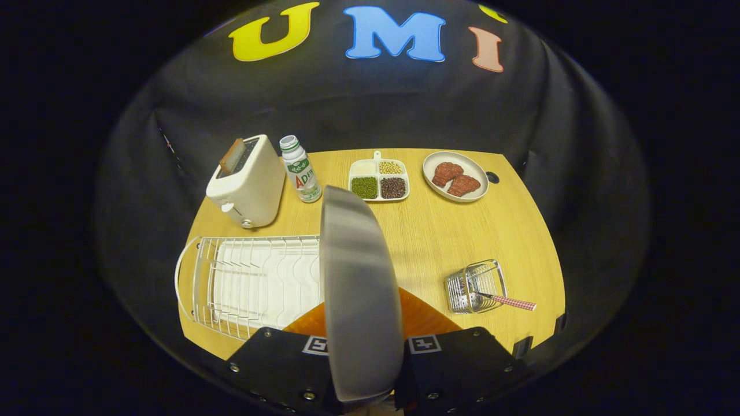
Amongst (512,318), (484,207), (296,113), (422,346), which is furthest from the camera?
(296,113)

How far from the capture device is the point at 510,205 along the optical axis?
45.4 cm

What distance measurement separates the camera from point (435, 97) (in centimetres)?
53.4

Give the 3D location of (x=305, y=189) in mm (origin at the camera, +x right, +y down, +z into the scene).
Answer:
(-158, -69, 409)

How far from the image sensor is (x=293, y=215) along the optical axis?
0.440m

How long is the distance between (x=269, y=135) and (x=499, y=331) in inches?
37.93

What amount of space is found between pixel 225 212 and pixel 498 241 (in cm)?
62.6

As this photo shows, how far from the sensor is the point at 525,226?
41.1cm

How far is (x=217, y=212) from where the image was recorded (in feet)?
1.446

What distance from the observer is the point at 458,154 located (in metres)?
0.541

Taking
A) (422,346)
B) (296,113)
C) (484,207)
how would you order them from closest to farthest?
(422,346) → (484,207) → (296,113)

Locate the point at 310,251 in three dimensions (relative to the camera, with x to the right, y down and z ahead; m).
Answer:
(-0.135, 0.085, 0.373)

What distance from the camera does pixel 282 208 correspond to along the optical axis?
451 mm

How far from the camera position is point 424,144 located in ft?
2.410

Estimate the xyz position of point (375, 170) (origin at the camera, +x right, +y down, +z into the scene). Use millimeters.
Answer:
(2, -144, 511)

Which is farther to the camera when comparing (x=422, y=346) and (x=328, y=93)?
(x=328, y=93)

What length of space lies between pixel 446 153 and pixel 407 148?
0.433ft

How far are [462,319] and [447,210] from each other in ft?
0.970

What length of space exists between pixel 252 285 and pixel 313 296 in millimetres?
144

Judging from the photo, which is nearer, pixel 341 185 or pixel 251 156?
pixel 251 156

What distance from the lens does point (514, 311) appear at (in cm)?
28.5

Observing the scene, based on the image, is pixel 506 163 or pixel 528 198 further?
pixel 506 163

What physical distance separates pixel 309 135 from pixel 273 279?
1.861ft
